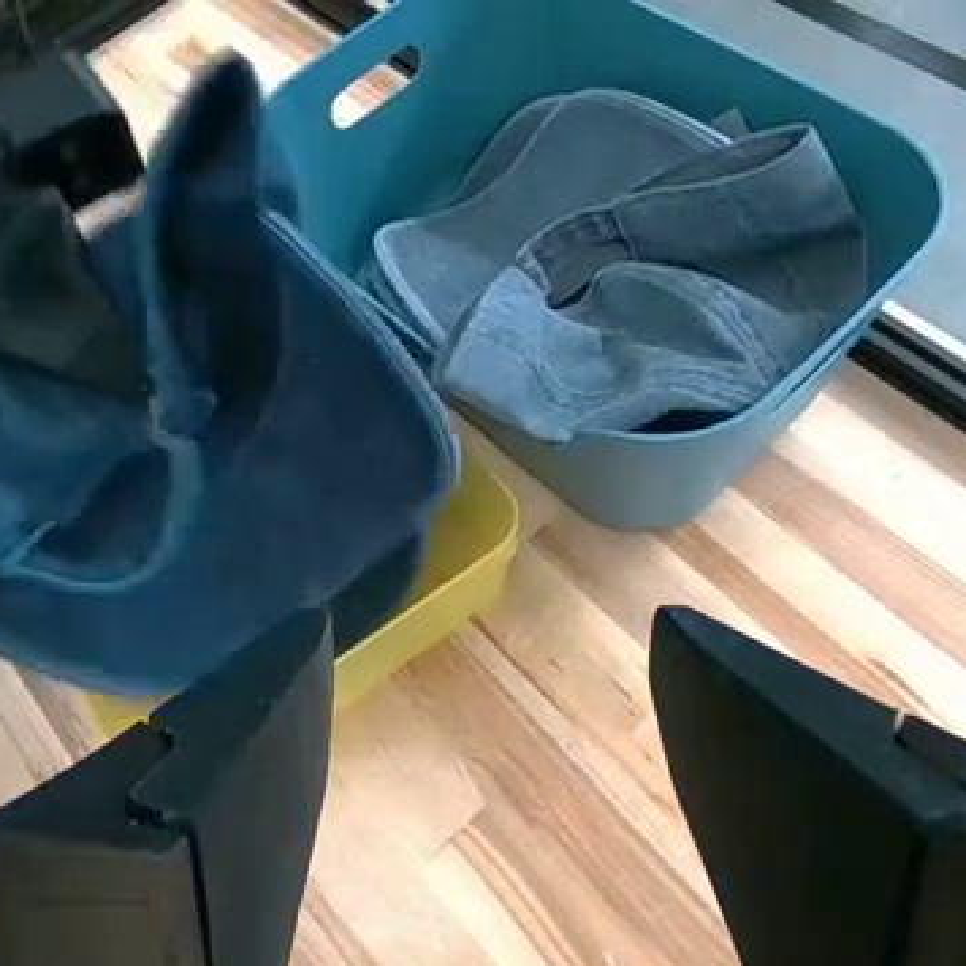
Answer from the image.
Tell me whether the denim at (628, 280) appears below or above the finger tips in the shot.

above

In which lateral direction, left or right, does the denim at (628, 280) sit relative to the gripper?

right

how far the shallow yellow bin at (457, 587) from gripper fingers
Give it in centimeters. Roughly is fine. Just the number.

25

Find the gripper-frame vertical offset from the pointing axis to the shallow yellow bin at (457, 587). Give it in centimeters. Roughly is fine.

11 down

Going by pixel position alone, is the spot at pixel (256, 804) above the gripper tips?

no

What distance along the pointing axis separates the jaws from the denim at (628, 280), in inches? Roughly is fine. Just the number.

12

